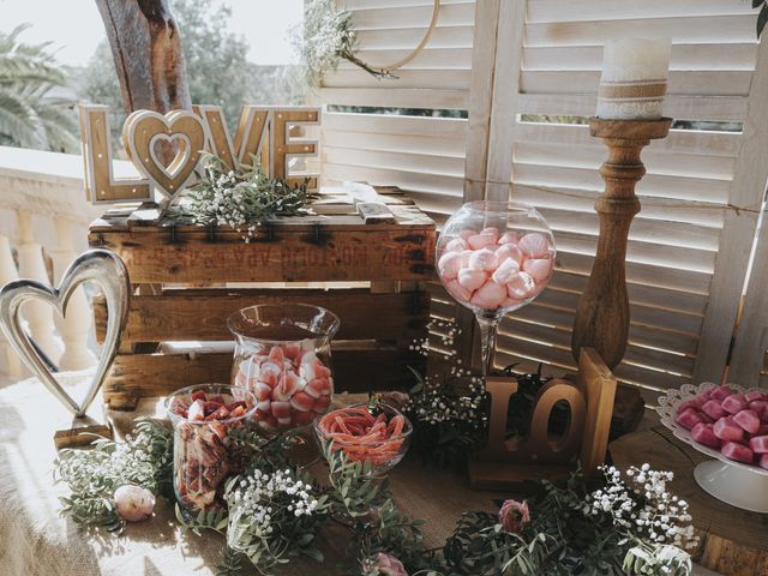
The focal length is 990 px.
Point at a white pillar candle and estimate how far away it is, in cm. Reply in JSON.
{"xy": [634, 78], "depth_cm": 129.4}
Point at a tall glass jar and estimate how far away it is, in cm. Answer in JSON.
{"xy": [207, 442], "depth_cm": 120.3}
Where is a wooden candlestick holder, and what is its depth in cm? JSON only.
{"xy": [612, 238], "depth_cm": 139.2}
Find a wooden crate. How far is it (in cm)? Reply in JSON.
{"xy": [286, 261], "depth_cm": 149.6}
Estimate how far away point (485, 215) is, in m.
1.357
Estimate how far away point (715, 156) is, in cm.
146.2
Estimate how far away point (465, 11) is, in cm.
165.4
